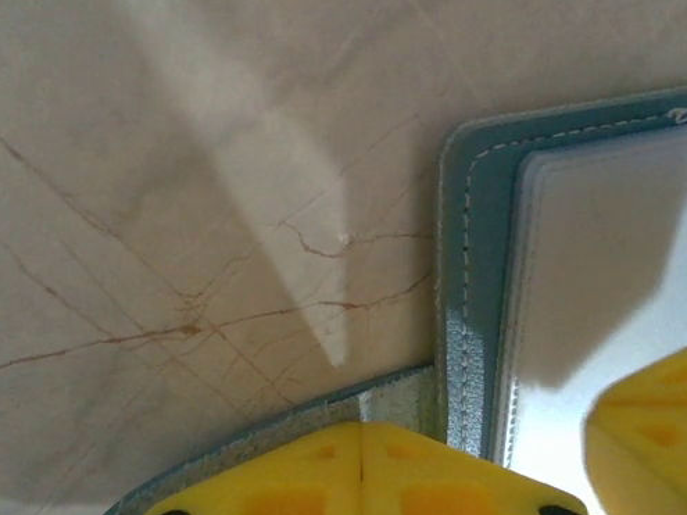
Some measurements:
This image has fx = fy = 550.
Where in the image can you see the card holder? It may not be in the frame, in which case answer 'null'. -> (469, 328)
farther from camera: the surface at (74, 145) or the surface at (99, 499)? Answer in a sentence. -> Of the surface at (74, 145) and the surface at (99, 499), the more remote from the camera is the surface at (99, 499).
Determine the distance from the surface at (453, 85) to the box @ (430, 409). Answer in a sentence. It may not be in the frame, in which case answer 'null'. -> null
